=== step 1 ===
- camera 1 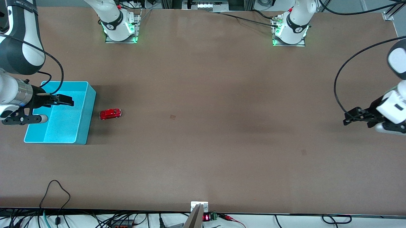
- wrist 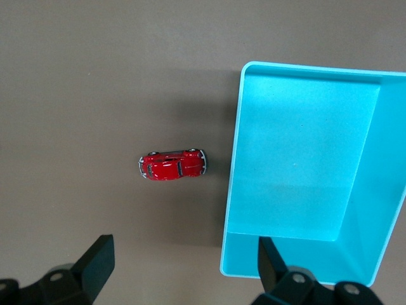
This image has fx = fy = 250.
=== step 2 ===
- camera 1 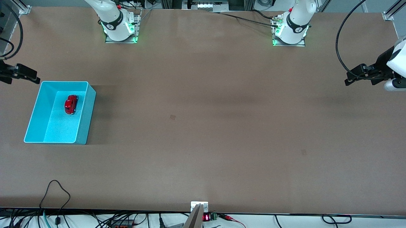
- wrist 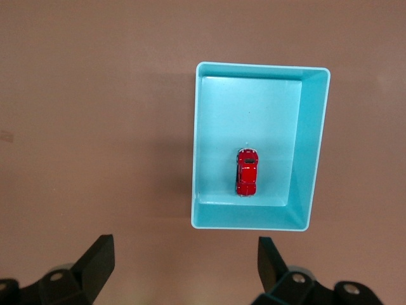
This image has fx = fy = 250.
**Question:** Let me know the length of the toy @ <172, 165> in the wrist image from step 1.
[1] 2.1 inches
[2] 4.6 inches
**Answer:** 2

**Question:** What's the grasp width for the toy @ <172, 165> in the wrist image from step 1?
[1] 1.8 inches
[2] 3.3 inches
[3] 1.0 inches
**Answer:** 1

